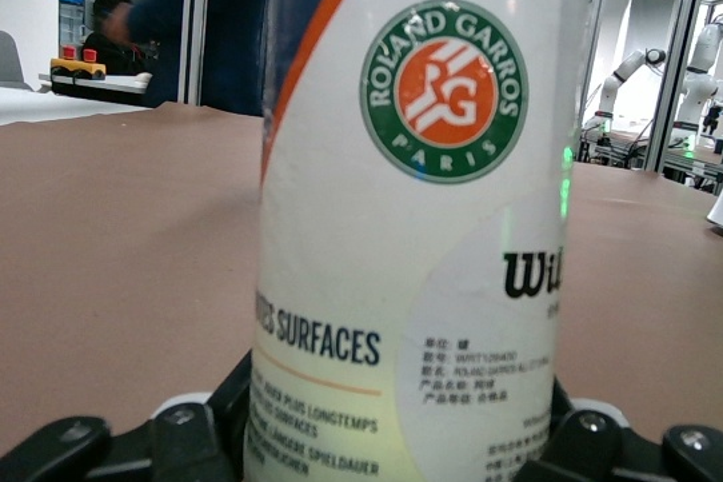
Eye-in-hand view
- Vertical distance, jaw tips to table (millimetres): 37
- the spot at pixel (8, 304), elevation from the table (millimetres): 0
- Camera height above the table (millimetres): 129
